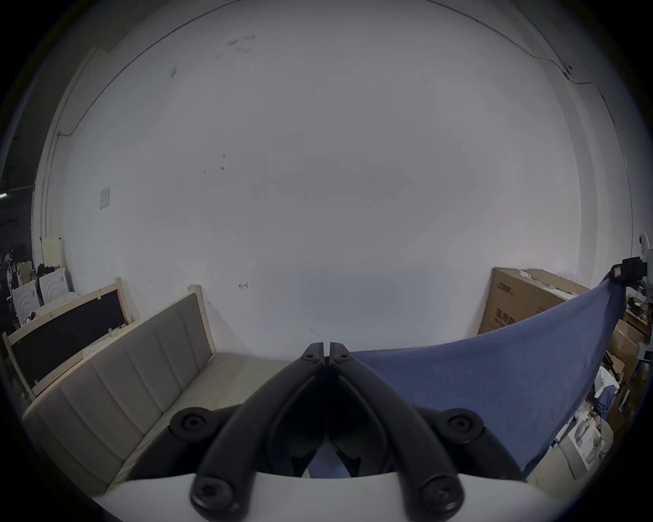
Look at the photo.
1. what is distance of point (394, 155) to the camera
That's 69.5 centimetres.
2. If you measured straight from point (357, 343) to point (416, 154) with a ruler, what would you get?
They're about 90.5 centimetres apart.
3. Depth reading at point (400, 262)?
Roughly 78.8 centimetres.
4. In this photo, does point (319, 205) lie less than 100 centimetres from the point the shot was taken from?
yes
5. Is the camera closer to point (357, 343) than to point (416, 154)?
no
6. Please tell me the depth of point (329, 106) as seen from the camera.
About 66.0 centimetres from the camera.
